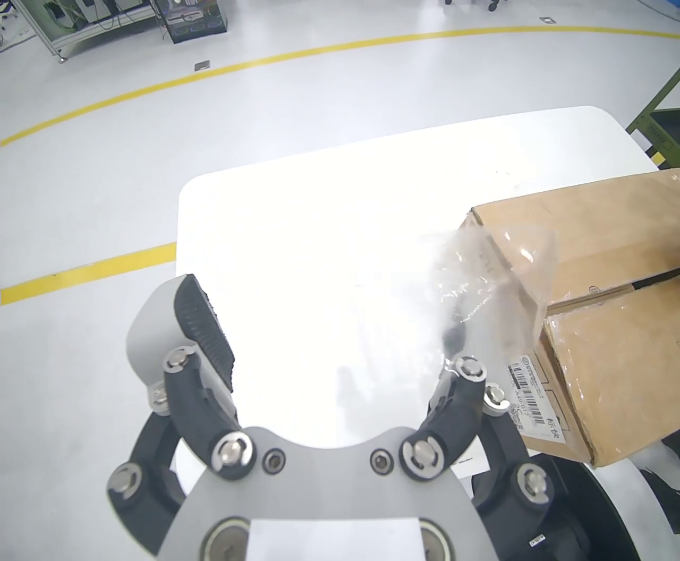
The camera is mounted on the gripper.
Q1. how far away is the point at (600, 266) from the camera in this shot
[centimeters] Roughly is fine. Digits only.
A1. 21

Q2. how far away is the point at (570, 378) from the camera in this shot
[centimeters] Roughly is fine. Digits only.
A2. 19

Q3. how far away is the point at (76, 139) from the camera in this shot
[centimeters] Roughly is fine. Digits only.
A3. 149

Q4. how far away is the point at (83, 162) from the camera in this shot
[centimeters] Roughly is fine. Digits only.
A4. 141

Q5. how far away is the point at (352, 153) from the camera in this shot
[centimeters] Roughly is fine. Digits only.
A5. 51

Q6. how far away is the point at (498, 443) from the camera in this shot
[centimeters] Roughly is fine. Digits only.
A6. 7

